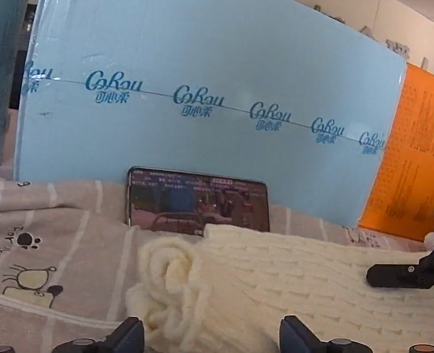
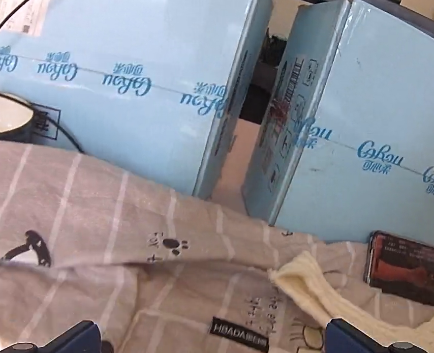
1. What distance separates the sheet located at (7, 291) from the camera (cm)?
About 22.3 centimeters
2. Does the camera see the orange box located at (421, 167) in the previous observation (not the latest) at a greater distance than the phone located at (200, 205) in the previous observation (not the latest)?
Yes
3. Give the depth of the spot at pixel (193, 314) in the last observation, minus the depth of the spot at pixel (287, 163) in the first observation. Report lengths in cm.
-19.0 centimeters
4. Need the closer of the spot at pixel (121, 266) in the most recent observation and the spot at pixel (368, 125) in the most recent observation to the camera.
The spot at pixel (121, 266) in the most recent observation
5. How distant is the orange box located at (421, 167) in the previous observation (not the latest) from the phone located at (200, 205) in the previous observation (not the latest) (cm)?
About 41.6 centimeters
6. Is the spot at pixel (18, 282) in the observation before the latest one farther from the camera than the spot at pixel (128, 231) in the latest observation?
No
